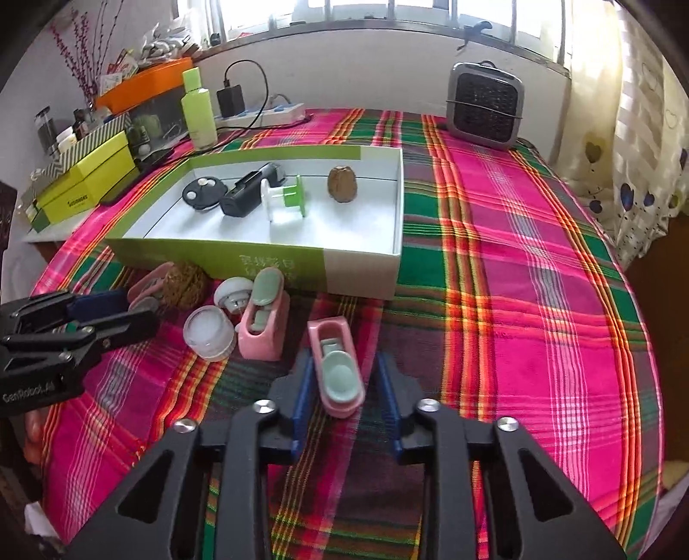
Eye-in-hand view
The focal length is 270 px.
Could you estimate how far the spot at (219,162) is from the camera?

~247 mm.

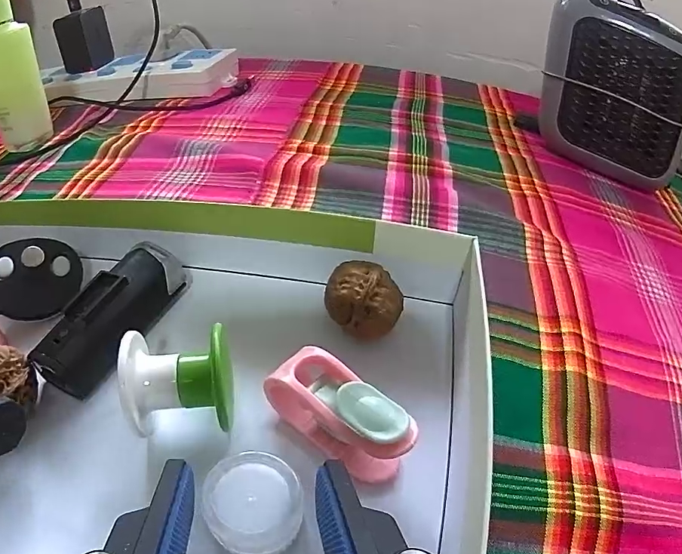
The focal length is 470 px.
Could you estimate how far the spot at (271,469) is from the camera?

~114 mm.

